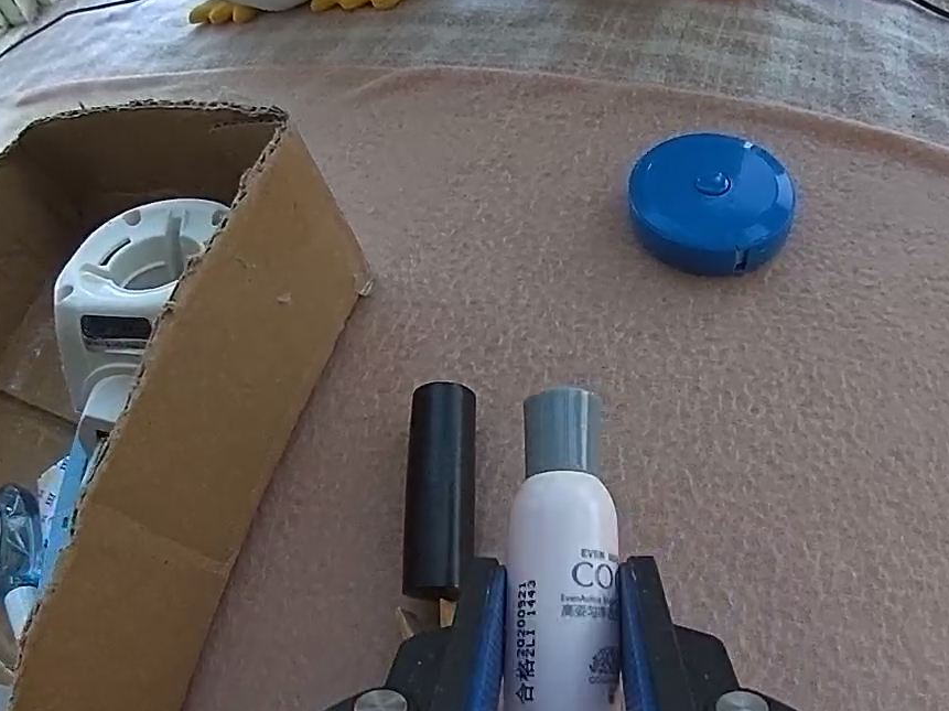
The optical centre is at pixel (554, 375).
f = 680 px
[request] Using the camera axes x right, y down, z forward, what are the x, y, z coordinates of the black cylinder in mm?
[reply] -28, 2, 163
[request] What are the camera-frame x, y, z coordinates of the white grey-capped lotion bottle, in mm? The axes are x right, y down, z forward.
[reply] 0, 50, 104
